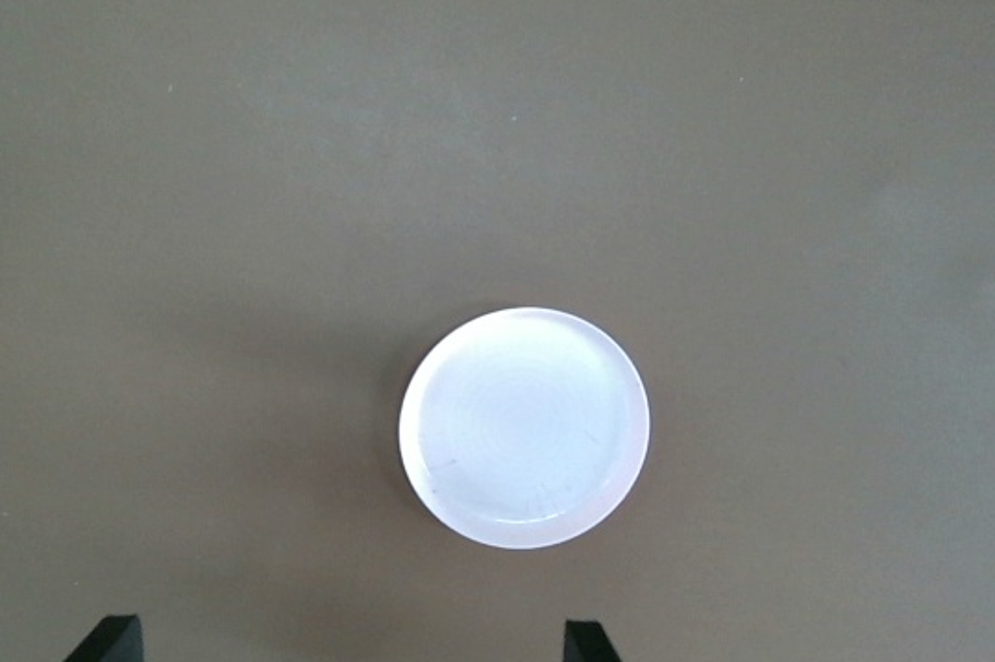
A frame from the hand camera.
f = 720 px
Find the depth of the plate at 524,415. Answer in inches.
21.2 inches
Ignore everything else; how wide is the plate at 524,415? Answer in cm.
18.3 centimetres
